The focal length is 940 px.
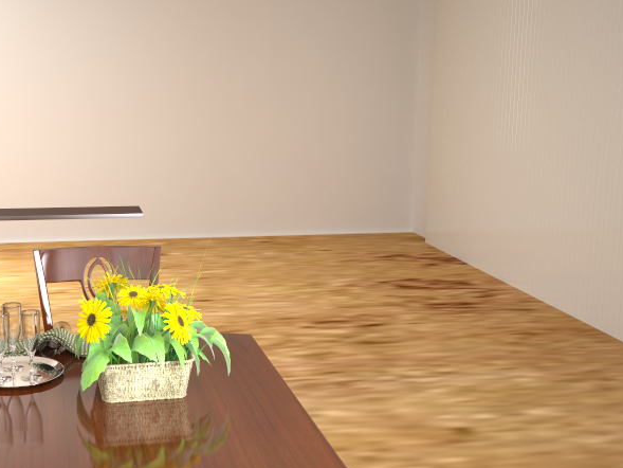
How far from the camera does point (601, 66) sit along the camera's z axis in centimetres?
517

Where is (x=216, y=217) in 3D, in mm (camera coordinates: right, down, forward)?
(-772, -133, 7541)

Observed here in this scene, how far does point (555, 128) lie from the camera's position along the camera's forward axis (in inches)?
222

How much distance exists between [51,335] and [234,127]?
17.8 feet

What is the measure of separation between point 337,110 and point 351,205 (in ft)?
2.63

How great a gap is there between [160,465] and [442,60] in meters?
5.93

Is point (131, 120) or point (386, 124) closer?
point (131, 120)

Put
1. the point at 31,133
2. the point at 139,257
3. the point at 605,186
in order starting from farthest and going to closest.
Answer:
the point at 31,133 > the point at 605,186 > the point at 139,257

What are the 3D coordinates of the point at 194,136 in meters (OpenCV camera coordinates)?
(-0.93, -0.78, 7.37)

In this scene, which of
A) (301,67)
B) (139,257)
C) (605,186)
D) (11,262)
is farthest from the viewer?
(301,67)

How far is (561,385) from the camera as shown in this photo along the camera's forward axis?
4359 millimetres

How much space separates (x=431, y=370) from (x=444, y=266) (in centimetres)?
230

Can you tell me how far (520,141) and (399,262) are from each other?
1.30m

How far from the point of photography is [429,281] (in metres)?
6.27

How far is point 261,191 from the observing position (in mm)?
7606

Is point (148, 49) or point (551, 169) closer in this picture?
point (551, 169)

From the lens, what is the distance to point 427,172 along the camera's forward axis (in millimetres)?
7654

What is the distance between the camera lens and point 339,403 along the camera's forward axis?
4016 mm

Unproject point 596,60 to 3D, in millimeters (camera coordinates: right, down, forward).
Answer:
(1533, -939, 5215)

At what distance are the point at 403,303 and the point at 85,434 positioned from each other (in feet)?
13.5

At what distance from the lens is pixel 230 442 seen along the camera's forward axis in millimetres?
1698

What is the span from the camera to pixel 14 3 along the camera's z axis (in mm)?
6807

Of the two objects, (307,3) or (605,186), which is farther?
(307,3)
